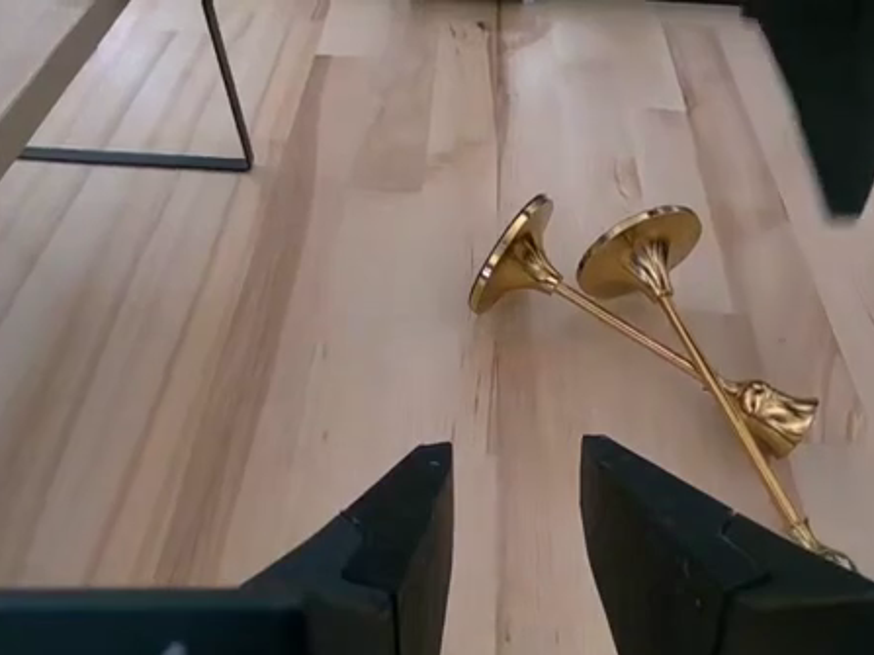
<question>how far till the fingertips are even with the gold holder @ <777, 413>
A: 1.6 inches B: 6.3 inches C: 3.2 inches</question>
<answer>B</answer>
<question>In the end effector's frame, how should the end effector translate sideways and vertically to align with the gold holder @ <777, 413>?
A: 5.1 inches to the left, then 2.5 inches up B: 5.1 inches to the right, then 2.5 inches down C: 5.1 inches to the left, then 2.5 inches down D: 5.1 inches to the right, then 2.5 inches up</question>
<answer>B</answer>
